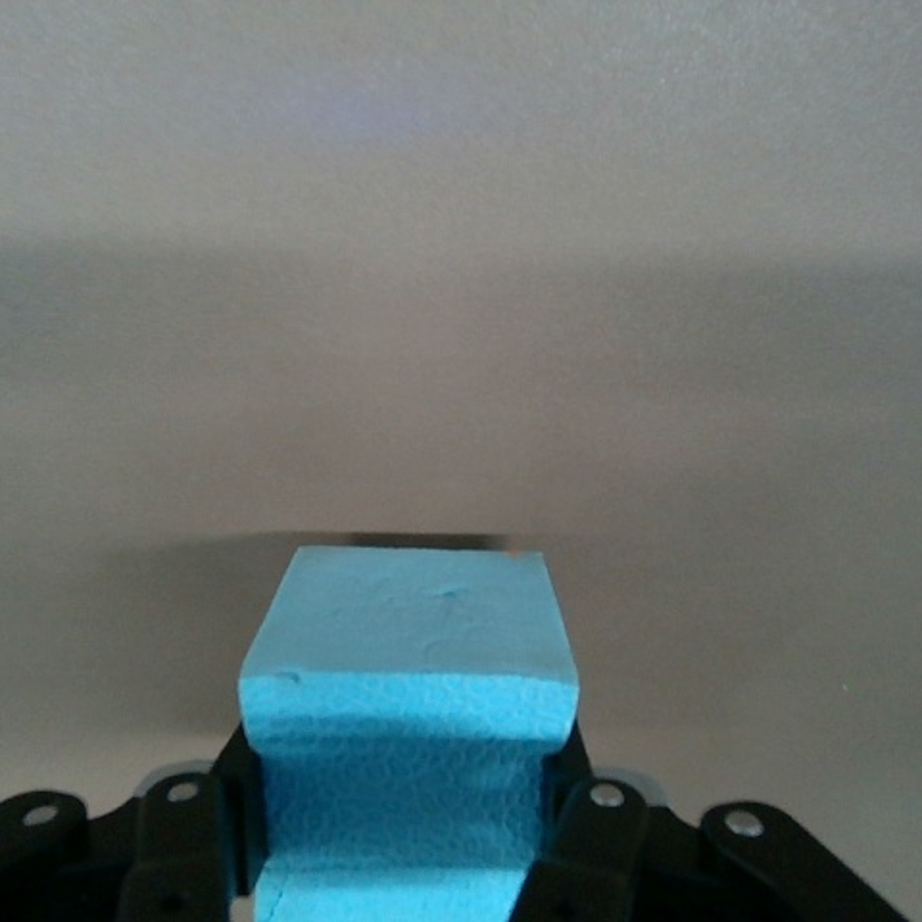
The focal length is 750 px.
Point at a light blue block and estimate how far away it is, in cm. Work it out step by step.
Position in the image: (410, 682)
Opposite edges: (248, 734), (567, 734)
Span in pixels = 567 - 248 = 319 px
Real span ≈ 5.5 cm
Depth = focal length * real span / span in pixels = 750 * 5.5 / 319 = 12.9 cm
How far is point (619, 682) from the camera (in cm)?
20.4
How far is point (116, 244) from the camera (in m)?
0.161
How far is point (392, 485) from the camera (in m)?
0.184
